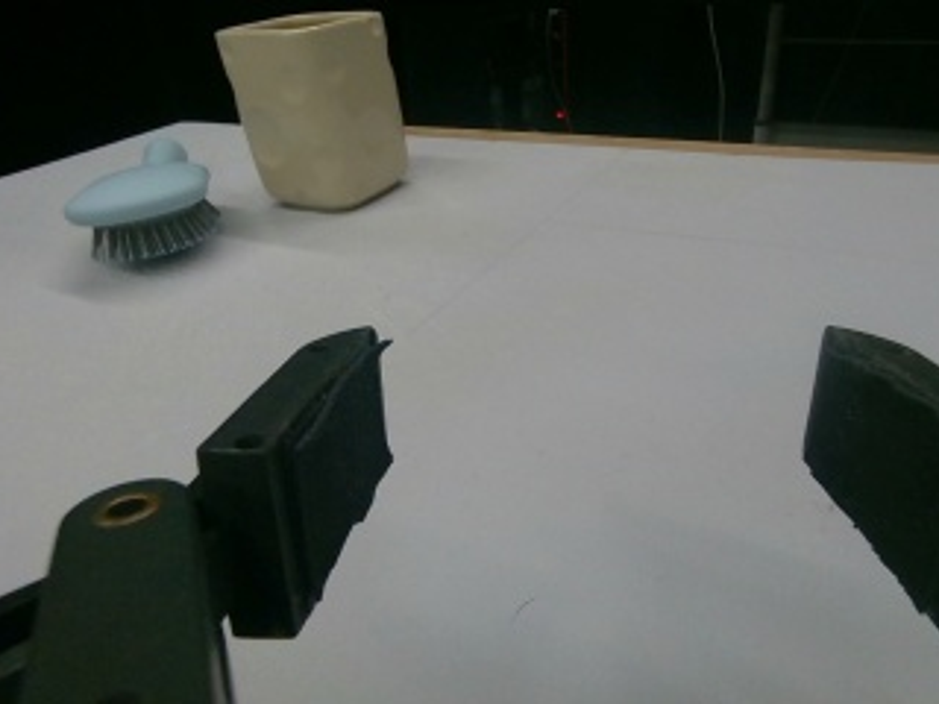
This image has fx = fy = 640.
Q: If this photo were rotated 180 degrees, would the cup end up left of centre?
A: No
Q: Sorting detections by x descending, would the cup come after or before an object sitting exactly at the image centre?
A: After
